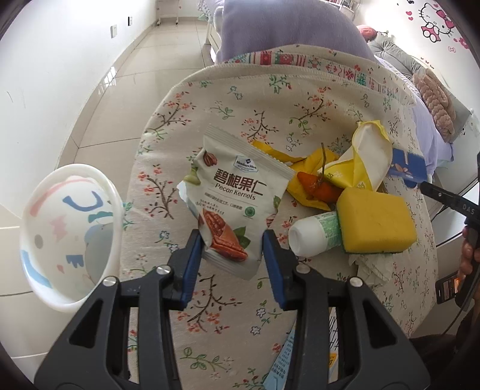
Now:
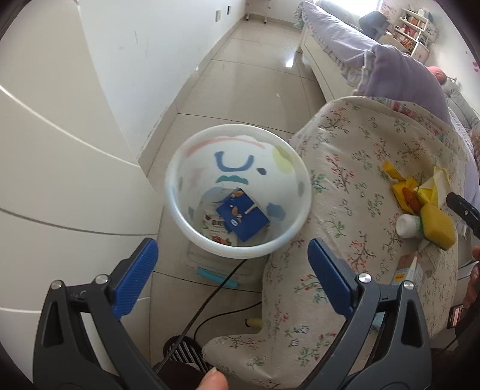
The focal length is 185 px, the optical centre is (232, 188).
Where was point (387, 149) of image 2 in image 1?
[270, 122]
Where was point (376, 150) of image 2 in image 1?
[247, 129]
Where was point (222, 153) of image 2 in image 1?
[69, 197]
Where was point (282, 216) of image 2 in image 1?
hidden
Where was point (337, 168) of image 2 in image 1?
[155, 185]
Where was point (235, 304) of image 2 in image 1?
hidden
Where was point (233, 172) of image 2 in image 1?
[96, 209]
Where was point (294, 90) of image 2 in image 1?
hidden
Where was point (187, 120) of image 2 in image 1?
[87, 152]
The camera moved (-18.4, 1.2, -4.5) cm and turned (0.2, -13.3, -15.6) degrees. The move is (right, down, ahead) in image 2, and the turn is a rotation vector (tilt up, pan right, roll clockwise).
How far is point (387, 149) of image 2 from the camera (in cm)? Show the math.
Same point in image 1: (270, 122)
Lens distortion: too large to triangulate
Estimated depth ≈ 27.0 cm
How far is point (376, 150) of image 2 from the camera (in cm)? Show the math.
Same point in image 1: (247, 129)
Lens distortion: too large to triangulate
Estimated depth ≈ 27.1 cm
